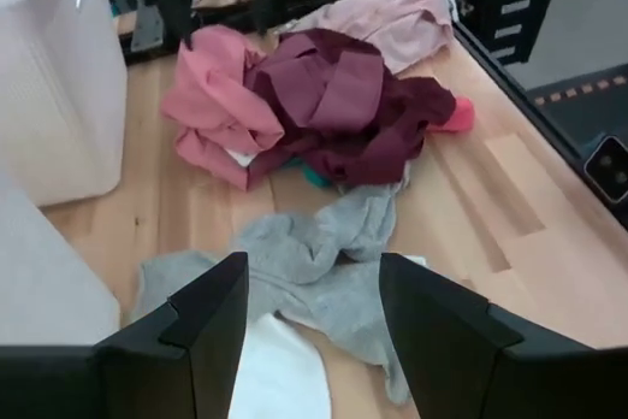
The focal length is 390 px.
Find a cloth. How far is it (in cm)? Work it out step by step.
Position in the image: (395, 16)
Edges: (289, 29), (451, 29)
Apparent size = 451 - 289 = 162 px
Physical size ≈ 20.4 cm
Distance = focal length · physical size / apparent size = 390 · 20.4 / 162 = 49.1 cm
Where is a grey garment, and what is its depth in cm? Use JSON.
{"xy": [315, 285], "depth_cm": 29.8}
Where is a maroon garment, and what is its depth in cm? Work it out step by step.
Position in the image: (355, 113)
Edges: (266, 101), (450, 115)
Apparent size = √((450 - 266)² + (115 - 101)²) = 185 px
Physical size ≈ 17.7 cm
Distance = focal length · physical size / apparent size = 390 · 17.7 / 185 = 37.3 cm
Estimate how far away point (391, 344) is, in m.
0.275
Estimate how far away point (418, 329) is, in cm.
8.3
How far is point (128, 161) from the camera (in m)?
0.467
